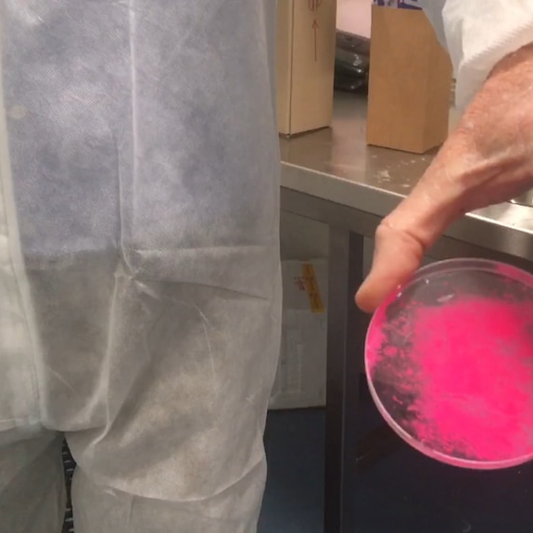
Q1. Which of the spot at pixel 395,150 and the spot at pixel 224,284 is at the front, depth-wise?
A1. the spot at pixel 224,284

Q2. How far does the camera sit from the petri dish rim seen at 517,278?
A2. 0.47 m

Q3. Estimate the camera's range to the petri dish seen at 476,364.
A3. 0.45 m

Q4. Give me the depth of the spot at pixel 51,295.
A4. 0.43 m

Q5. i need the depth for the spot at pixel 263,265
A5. 0.46 m

